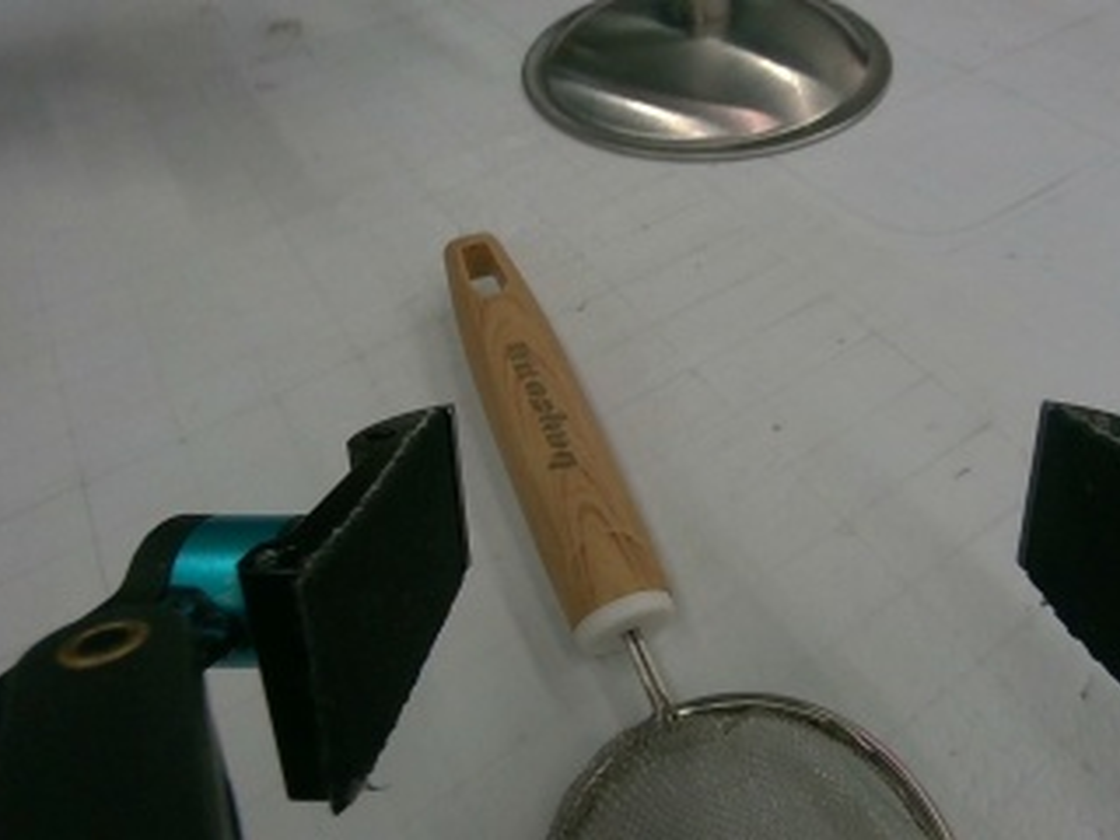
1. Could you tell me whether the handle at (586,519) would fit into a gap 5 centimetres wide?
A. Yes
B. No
A. Yes
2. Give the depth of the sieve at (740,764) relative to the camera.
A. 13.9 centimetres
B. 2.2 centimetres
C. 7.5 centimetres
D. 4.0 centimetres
A. 13.9 centimetres
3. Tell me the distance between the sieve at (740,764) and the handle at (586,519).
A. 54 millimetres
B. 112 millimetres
A. 54 millimetres
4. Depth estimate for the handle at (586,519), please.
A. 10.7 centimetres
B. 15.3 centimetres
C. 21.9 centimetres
B. 15.3 centimetres
